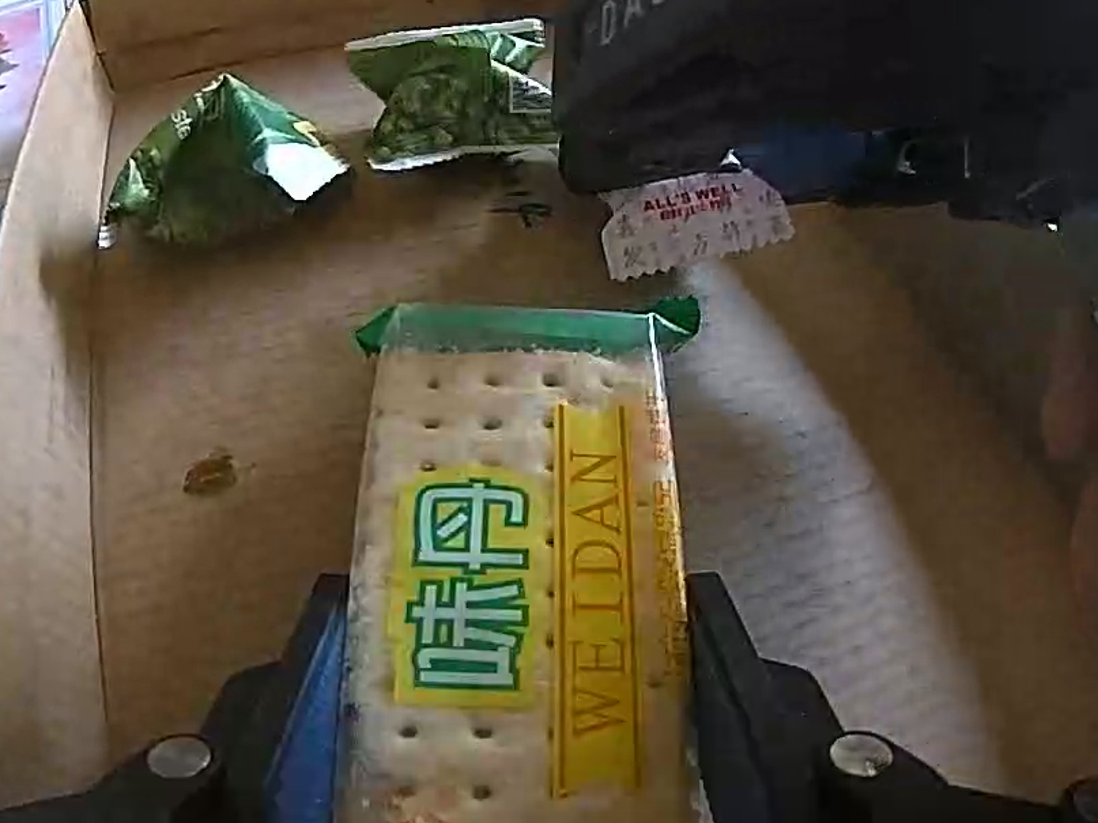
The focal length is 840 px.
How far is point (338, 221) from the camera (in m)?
0.19
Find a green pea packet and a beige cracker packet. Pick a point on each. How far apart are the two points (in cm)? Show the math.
Green pea packet: pixel (233, 162), depth ~ 15.9 cm
Beige cracker packet: pixel (520, 770), depth ~ 9.3 cm
Difference across the image ~ 10.8 cm
Depth difference = 15.9 - 9.3 = 6.6 cm
Distance = sqrt(difference across the image**2 + depth difference**2) = sqrt(10.8**2 + 6.6**2) = 12.7 cm
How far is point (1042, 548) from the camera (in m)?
0.15
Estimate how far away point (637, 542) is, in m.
0.11
